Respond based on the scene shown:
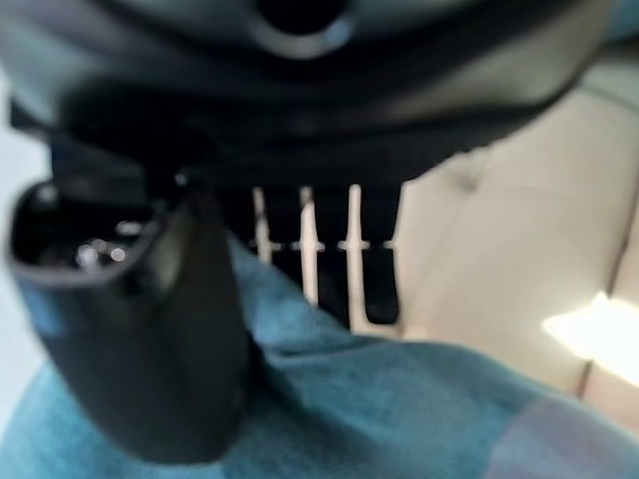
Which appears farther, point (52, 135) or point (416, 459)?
point (416, 459)

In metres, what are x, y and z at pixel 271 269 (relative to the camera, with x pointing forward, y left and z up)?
(0.112, 0.017, -0.011)

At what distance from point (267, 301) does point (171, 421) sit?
42 mm

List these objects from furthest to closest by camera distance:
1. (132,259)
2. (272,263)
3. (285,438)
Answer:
(272,263) → (285,438) → (132,259)

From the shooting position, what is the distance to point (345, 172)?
7.4 centimetres

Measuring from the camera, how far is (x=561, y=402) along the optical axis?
0.092 metres

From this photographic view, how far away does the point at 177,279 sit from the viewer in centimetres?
5.9

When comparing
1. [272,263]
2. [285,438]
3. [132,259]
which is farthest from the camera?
[272,263]

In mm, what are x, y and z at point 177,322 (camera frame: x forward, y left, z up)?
(61, 27, -16)

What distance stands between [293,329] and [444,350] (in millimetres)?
53

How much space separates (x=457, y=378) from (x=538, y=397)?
2.3cm

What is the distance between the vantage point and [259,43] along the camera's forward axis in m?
0.044

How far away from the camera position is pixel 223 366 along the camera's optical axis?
7.6cm

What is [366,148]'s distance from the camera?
0.066 m

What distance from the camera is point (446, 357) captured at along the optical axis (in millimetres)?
106

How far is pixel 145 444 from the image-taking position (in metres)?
0.076

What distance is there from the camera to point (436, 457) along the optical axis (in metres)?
0.091

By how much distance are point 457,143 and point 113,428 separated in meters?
0.097

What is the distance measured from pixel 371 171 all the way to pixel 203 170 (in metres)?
0.036

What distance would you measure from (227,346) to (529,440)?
0.086 metres

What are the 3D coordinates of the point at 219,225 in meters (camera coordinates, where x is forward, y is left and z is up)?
(0.070, 0.022, 0.003)

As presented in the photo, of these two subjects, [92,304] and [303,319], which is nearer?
[92,304]

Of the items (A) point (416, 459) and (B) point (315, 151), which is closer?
(B) point (315, 151)
